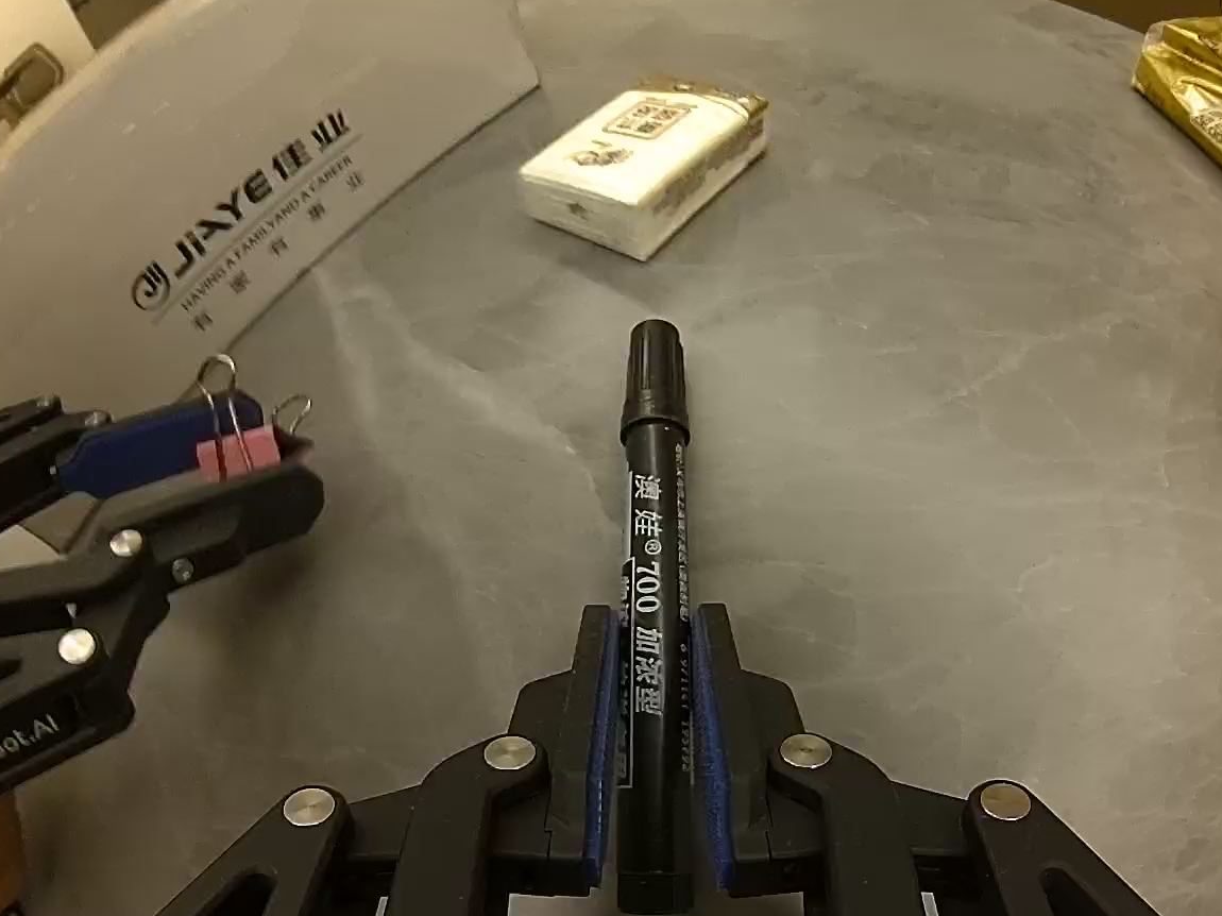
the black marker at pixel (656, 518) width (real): 1.3 cm
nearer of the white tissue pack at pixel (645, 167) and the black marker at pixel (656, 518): the black marker
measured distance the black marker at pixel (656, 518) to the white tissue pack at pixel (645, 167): 11.0 cm
